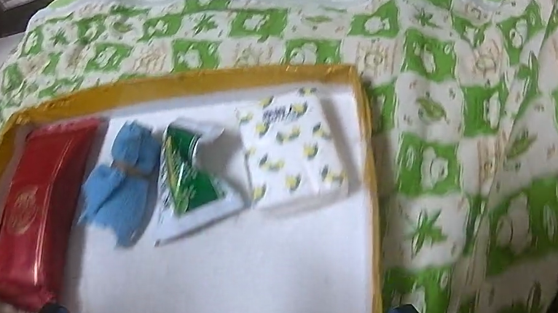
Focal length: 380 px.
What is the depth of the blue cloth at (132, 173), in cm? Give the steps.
Actual span: about 7.3 cm
Endpoints: (102, 228), (155, 133)
Apparent span = sqrt((155 - 102)^2 + (228 - 133)^2) = 109 px
Distance = focal length * actual span / apparent span = 380 * 7.3 / 109 = 25.4 cm
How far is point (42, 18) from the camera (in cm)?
37.6
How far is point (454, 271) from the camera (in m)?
0.173
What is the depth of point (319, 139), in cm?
21.5
